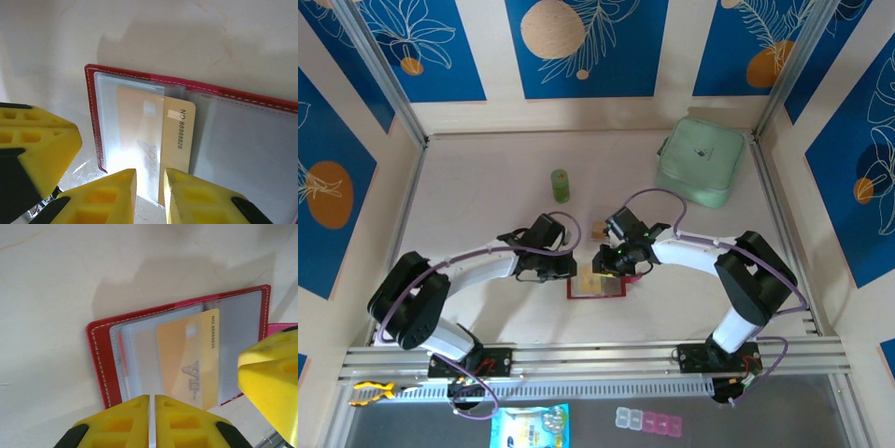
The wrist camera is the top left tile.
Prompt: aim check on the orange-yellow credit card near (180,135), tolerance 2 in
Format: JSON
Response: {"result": true}

